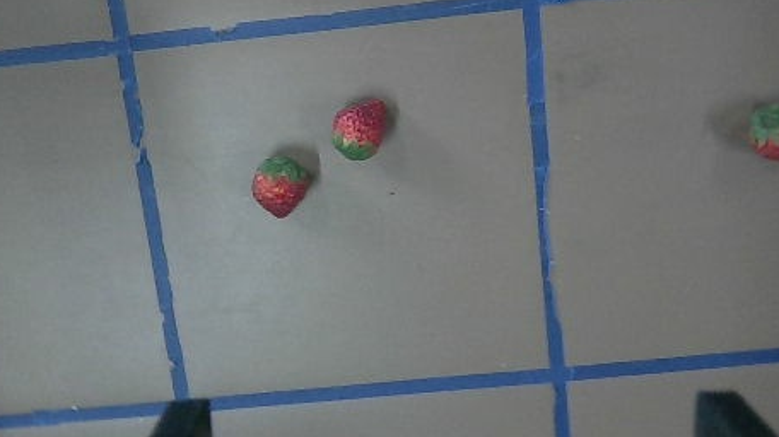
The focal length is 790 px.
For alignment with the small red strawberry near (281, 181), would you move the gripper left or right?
Left

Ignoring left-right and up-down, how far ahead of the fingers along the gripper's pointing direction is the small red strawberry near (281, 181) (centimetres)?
29.9 cm

